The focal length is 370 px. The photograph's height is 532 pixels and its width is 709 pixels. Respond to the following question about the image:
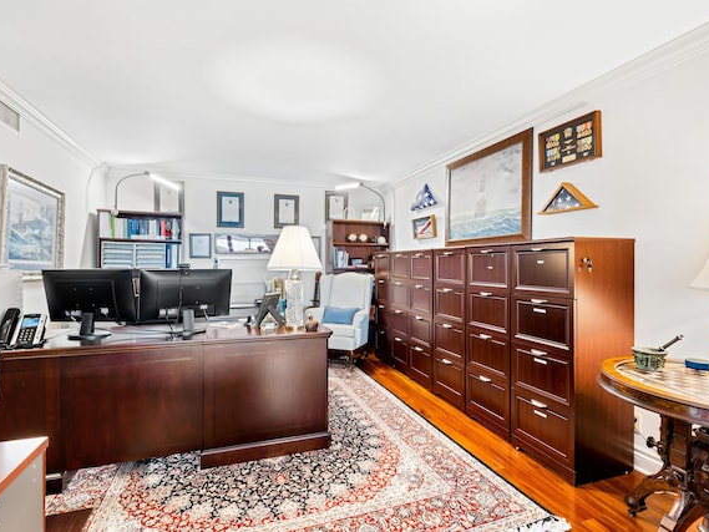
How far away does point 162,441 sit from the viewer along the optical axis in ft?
7.25

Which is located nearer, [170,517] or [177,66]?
[170,517]

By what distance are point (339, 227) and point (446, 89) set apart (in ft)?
9.83

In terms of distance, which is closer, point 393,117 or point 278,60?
point 278,60

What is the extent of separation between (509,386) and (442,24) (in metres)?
2.34

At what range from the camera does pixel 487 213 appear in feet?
11.9

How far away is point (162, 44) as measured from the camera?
208cm

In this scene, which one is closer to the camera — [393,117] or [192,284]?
[192,284]

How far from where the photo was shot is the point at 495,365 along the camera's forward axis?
283 cm

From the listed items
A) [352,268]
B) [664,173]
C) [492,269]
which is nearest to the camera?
[664,173]

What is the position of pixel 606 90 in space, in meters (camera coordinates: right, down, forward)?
(1.67, -1.17, 2.52)

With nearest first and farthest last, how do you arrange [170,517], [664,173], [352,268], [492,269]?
[170,517] < [664,173] < [492,269] < [352,268]

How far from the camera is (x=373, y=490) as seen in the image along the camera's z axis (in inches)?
82.0

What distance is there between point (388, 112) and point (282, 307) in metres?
1.93

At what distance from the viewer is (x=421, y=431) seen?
2.82 metres

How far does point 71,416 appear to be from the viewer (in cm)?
207

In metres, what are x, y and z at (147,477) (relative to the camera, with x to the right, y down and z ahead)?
(-1.23, 1.25, 2.17)

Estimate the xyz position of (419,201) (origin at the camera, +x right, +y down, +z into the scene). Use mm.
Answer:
(822, -830, 4781)

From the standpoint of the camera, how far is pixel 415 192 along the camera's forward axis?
4.94 metres

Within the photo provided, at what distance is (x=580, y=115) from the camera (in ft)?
8.89

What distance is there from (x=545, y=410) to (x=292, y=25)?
271 centimetres

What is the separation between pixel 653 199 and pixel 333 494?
2.53 m

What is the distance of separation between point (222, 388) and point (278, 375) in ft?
1.15
